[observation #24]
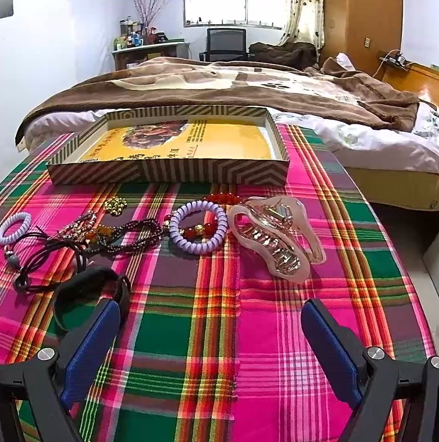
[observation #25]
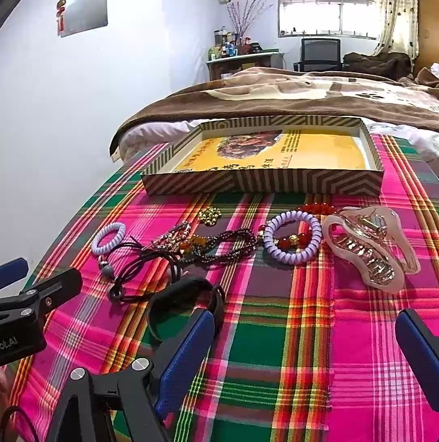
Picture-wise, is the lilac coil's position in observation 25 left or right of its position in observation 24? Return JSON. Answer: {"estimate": "right"}
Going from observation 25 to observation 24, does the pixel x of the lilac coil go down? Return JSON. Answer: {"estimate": "yes"}
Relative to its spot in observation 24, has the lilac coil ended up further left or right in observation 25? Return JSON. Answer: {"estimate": "right"}
